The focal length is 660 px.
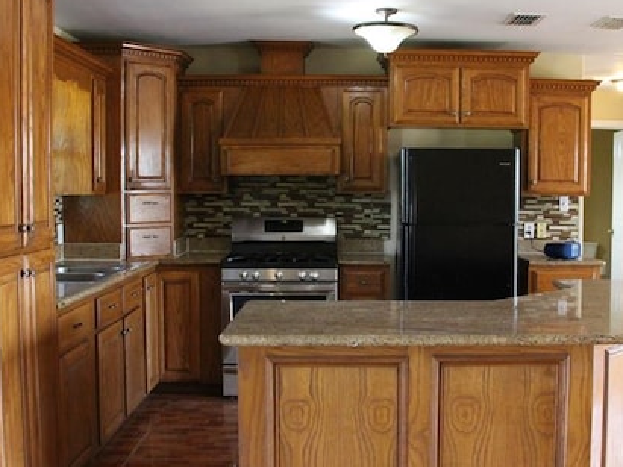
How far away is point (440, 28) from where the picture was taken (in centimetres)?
398

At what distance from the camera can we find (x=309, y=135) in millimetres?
4325

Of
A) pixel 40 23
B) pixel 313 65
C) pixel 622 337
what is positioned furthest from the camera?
pixel 313 65

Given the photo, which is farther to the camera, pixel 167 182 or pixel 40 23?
pixel 167 182

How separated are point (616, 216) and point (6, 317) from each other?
625 cm

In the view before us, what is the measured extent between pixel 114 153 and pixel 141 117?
0.29m

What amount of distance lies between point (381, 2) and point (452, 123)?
1.10 meters

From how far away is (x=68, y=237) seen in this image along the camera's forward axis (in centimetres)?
429

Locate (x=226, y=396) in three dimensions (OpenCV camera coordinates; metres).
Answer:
(-0.53, 1.03, 4.20)

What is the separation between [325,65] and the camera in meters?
4.67

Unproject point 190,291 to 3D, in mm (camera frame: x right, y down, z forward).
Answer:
(-768, 372, 4255)

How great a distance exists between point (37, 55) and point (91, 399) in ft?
4.98

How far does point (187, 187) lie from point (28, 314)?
225 cm

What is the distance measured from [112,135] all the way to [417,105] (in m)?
1.93

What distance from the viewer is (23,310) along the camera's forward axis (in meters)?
2.33

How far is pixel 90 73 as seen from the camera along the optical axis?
3.87 m

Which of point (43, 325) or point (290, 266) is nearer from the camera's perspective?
point (43, 325)

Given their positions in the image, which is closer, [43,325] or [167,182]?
[43,325]

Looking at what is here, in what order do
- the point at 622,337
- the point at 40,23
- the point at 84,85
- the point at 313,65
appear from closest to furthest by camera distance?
1. the point at 622,337
2. the point at 40,23
3. the point at 84,85
4. the point at 313,65

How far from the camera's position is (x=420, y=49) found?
4217 millimetres

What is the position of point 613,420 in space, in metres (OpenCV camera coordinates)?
(1.12, 0.69, 2.36)

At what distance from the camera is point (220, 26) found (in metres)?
4.06

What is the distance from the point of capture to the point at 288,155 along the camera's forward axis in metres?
4.32
